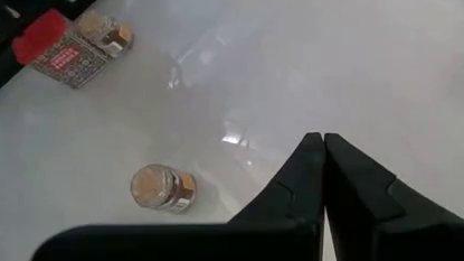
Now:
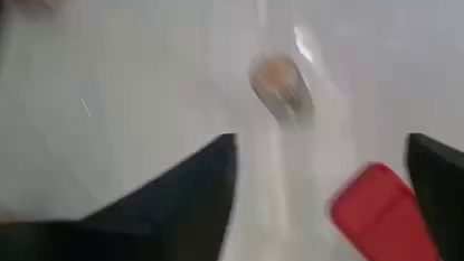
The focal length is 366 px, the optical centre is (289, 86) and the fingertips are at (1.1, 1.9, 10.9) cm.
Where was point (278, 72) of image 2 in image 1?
[150, 178]
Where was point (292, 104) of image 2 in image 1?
[179, 195]
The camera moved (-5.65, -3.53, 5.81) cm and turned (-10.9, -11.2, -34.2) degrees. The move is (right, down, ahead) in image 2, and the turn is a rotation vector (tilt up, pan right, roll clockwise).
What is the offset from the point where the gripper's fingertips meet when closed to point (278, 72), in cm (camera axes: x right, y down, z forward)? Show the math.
Match in image 1: (150, 178)
Lens distortion: small
Without the rotation = (150, 178) rotated by (10.9, 11.2, 34.2) degrees = (219, 40)
Parallax in x = 219 - 278 = -59 px
Pixels from centre = 219 - 289 = -70 px
Depth = (focal length · move right - pixels from centre · move ahead) / parallax = (366 · (-5.65) - (-70) · 5.81) / (-59) = (-2067.9 - (-406.7)) / (-59) = -1661.2 / (-59) = 28.2 cm
Right of the camera = (x - centre x) · depth / focal length = (278 - 289) · 28.2 / 366 = -0.8 cm
Down from the camera = (y - centre y) · depth / focal length = (72 - 86) · 28.2 / 366 = -1.1 cm
Offset = (right, down, depth) - fingertips = (-0.8, -1.1, 28.2) - (1.1, 1.9, 10.9) = (-1.9, -3.0, 17.3) cm
If I closed now, would that point be between the fingertips? no
